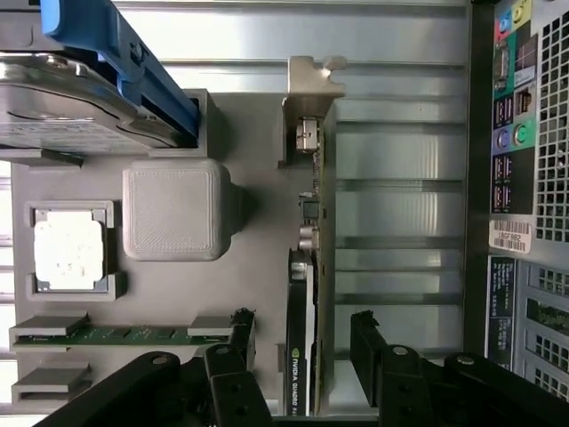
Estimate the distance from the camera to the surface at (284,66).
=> 237 mm
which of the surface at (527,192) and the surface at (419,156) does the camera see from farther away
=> the surface at (419,156)
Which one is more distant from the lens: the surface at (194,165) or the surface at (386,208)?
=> the surface at (386,208)
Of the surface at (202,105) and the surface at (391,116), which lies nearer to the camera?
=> the surface at (202,105)
